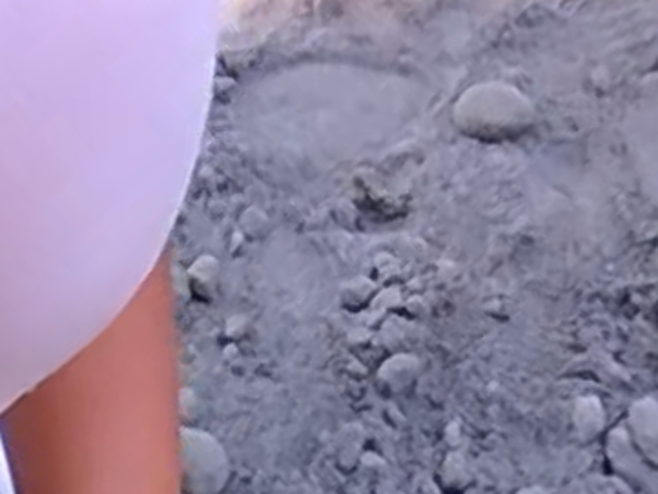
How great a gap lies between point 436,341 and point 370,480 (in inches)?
2.90

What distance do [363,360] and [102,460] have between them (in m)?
0.184

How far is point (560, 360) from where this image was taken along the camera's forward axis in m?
0.554

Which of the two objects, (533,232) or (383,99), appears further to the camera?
(383,99)

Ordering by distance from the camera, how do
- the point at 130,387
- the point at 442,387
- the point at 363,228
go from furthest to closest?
the point at 363,228, the point at 442,387, the point at 130,387

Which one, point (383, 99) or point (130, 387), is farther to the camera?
point (383, 99)

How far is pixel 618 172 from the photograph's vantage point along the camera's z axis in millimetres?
605

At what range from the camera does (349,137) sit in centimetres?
63.8

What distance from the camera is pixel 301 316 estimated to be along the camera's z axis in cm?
56.5

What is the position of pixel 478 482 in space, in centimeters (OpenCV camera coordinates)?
(6.4, 10.0, 52.3)

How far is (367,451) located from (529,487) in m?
0.071

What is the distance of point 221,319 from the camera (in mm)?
566

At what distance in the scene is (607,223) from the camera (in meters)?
0.587

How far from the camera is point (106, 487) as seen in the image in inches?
14.89

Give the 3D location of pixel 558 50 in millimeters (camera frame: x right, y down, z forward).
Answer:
(126, -109, 669)

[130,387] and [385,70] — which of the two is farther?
[385,70]

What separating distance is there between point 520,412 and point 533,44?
0.228m

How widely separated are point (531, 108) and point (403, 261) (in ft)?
0.380

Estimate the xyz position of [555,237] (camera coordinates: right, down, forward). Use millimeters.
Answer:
(107, -4, 581)

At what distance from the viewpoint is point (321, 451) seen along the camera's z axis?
0.524m

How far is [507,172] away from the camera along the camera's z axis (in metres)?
0.612

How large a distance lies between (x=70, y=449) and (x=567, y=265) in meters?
0.278

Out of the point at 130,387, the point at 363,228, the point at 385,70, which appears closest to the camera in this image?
the point at 130,387
